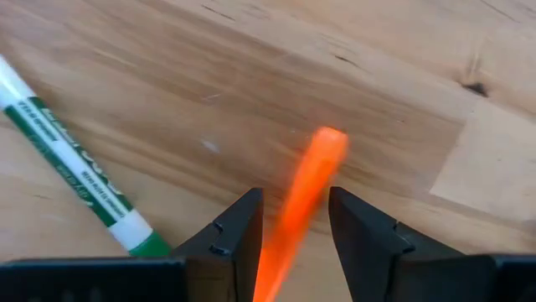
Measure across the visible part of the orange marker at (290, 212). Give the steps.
Real span ~ 1.4 cm
Opposite edges: (280, 208), (309, 222)
Apparent span = sqrt((309 - 280)**2 + (222 - 208)**2) = 32 px
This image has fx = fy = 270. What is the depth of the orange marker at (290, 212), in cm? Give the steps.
Distance = focal length * real span / apparent span = 270 * 1.4 / 32 = 11.8 cm
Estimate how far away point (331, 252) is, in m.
0.123
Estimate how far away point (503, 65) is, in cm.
11.2
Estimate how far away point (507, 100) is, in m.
0.116
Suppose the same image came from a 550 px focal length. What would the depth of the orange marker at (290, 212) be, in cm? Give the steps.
Distance = focal length * real span / apparent span = 550 * 1.4 / 32 = 24.1 cm
